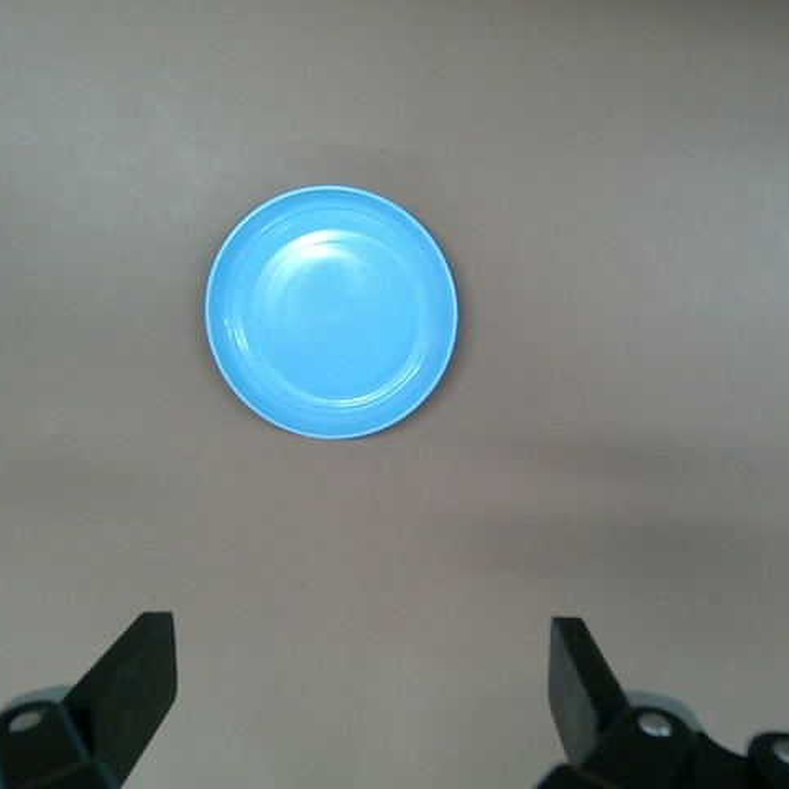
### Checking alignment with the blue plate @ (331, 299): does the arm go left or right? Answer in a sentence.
I'm going with left.

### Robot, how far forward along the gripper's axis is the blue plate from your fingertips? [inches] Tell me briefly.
About 14.5 in, forward only.

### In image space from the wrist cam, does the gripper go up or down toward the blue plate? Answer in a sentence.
Move the hand up.

